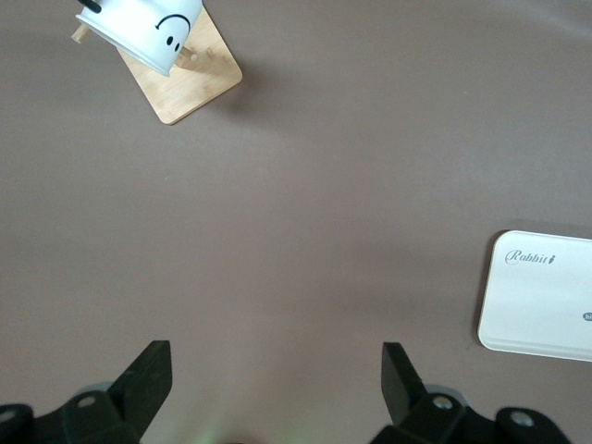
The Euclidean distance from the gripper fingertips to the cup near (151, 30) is 32.8 centimeters.
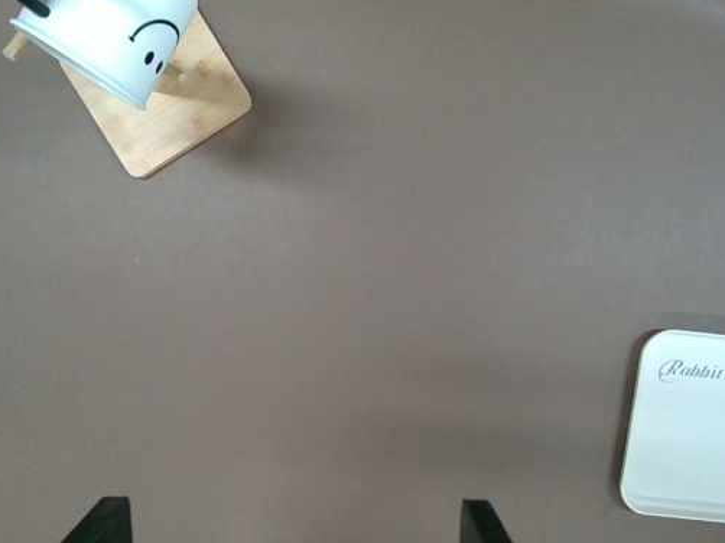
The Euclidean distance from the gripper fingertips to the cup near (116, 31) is 32.5 centimeters.
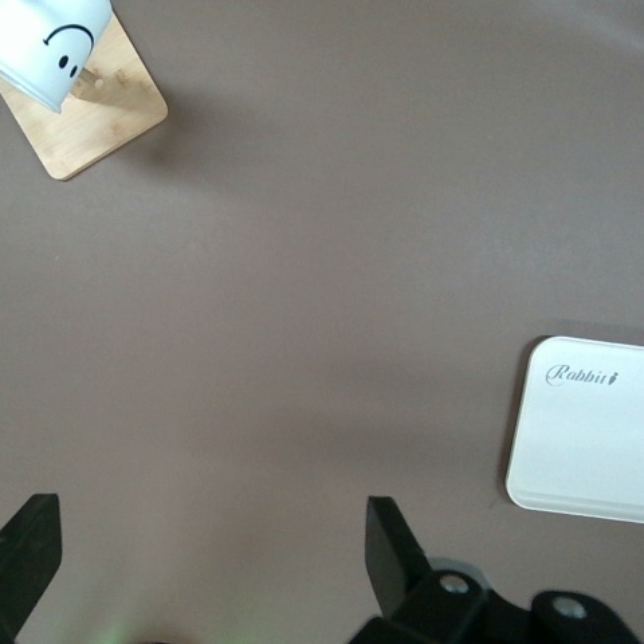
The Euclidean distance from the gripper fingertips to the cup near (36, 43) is 32.9 centimeters.
